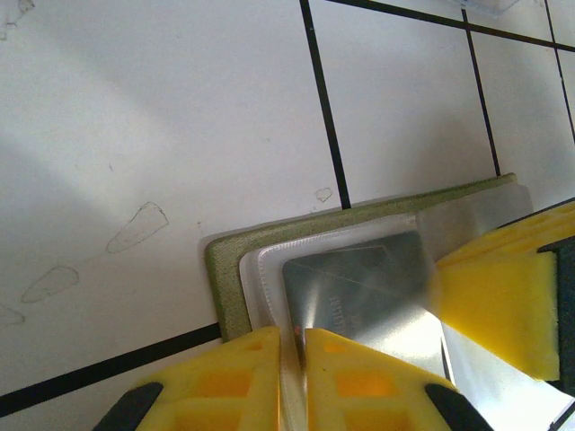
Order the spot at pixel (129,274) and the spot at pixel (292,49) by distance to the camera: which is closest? the spot at pixel (129,274)
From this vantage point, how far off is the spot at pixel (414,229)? approximately 12.9 cm
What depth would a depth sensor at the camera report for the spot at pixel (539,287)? approximately 9.1 cm
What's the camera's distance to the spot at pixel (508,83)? approximately 18.7 cm
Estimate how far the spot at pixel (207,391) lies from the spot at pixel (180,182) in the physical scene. approximately 4.9 cm
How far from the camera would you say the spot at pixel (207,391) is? approximately 7.1 cm
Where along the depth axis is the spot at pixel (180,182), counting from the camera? approximately 9.0 cm
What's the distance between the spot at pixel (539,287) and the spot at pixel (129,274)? approximately 10.2 cm
